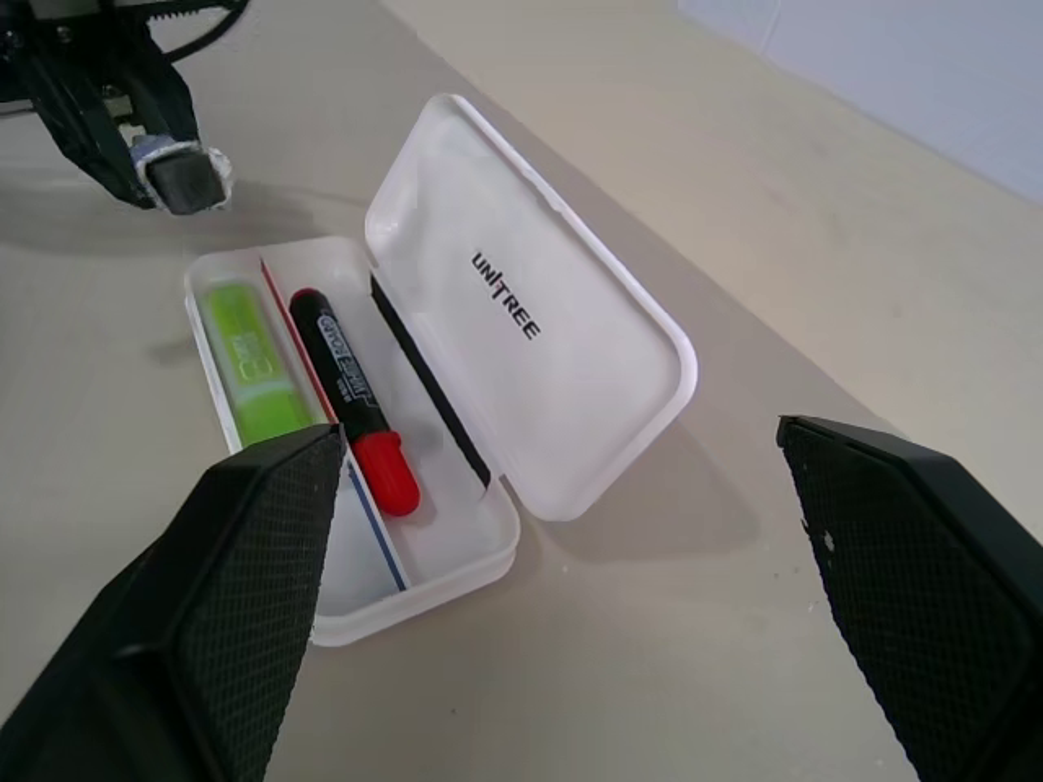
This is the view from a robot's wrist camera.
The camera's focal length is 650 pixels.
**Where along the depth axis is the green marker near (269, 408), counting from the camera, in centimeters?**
26.2 cm

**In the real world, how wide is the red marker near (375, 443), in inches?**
0.7 in

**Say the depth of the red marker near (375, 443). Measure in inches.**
10.1 in

